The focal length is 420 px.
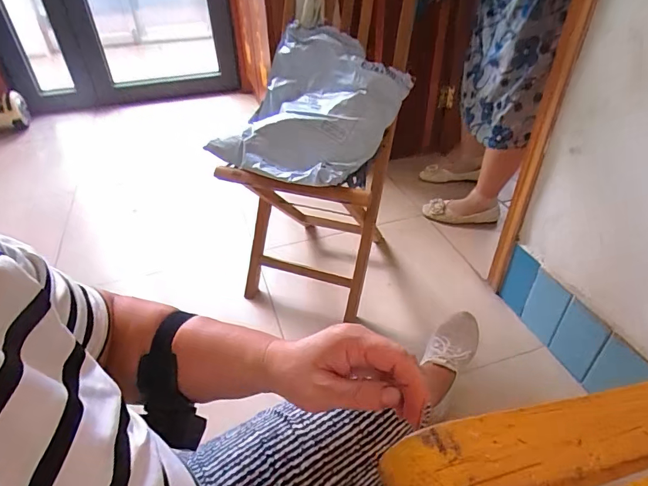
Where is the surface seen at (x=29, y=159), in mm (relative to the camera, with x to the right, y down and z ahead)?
(-1394, -392, 1962)

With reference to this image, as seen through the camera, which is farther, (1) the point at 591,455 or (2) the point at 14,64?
(2) the point at 14,64

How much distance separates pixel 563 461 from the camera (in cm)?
25.7

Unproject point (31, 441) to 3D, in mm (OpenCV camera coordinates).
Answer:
(-151, 102, 214)

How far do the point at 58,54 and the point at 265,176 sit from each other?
7.317ft

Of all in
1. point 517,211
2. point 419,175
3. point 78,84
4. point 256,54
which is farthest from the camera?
point 78,84

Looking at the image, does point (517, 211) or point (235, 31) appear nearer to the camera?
point (517, 211)

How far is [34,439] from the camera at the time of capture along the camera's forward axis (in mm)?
216

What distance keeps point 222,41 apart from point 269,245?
4.226 ft

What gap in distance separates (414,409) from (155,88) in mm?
2222

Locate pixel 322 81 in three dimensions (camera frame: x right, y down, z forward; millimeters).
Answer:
(-3, -381, 978)

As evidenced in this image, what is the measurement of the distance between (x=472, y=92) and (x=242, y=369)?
1.19 m

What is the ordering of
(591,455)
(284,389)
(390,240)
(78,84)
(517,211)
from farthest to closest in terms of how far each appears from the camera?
(78,84) → (390,240) → (517,211) → (284,389) → (591,455)

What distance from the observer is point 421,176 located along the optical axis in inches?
60.86

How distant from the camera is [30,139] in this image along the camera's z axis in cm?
193.0

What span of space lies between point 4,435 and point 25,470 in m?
0.02

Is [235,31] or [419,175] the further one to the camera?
[235,31]

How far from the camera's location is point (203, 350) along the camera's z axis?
0.36 meters

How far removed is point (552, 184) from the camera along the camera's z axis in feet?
2.94

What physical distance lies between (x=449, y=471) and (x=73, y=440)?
215mm

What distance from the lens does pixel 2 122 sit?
1.81 metres

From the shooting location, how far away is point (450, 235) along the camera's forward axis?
52.38 inches

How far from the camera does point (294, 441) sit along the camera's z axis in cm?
45.3
